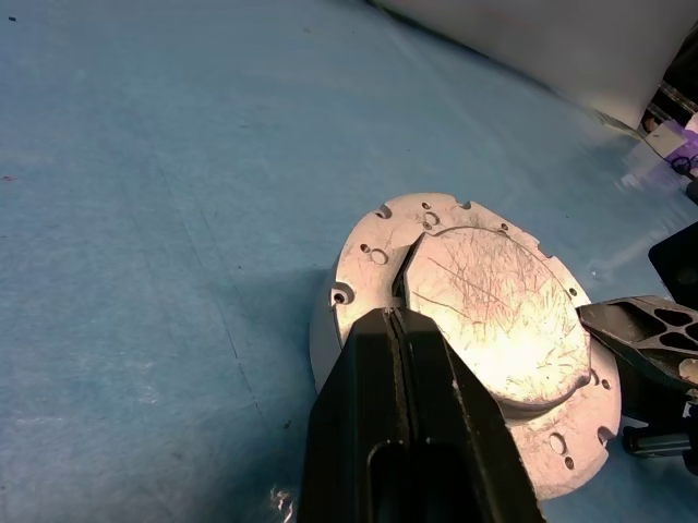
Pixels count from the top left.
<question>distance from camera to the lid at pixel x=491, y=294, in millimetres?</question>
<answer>121 millimeters</answer>
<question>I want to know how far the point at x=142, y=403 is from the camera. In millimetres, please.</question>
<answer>103 millimeters</answer>
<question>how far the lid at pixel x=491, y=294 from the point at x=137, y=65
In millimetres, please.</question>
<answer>172 millimeters</answer>
